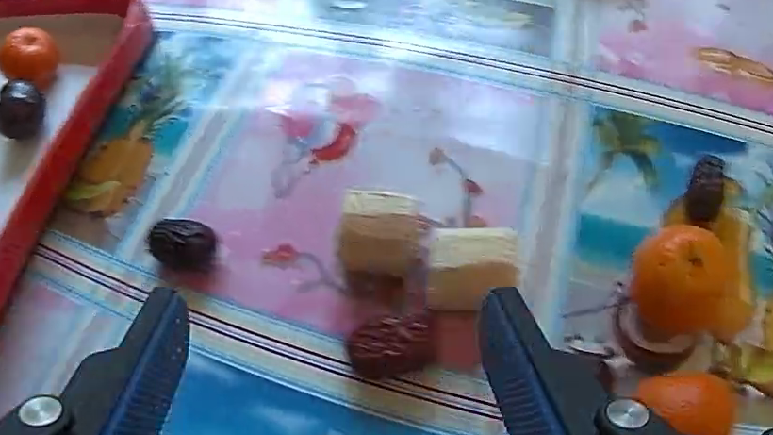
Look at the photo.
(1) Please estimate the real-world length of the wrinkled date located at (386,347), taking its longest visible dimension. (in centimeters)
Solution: 2.6 cm
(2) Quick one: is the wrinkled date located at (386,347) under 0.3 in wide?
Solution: no
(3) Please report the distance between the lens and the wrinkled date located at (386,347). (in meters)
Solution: 0.166 m
